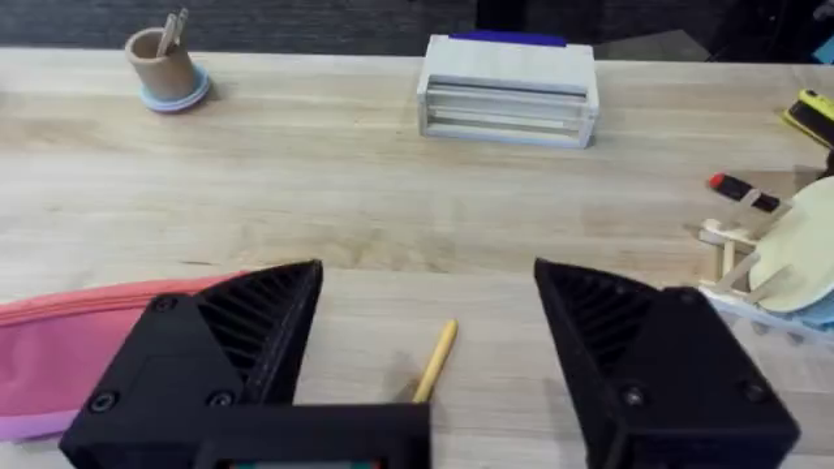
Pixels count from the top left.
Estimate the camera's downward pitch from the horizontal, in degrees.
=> 57
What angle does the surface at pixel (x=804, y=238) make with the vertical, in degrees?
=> 21
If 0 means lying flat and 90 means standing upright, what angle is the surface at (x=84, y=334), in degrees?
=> 22
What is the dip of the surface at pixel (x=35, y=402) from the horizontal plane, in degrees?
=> 46
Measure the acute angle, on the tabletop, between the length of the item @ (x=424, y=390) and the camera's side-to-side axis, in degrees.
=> 65
